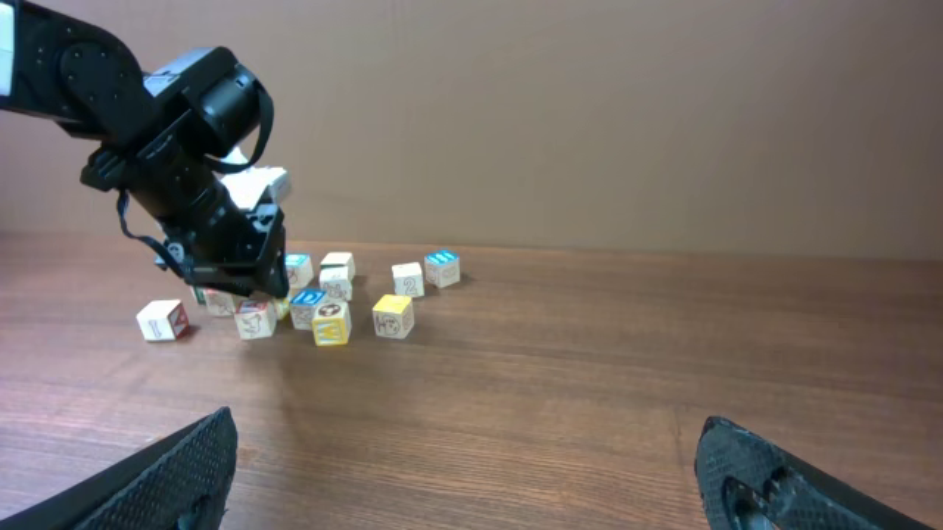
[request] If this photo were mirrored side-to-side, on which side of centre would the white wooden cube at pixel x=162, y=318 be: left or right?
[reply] right
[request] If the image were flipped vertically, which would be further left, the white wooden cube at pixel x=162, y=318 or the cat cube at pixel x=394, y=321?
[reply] the white wooden cube
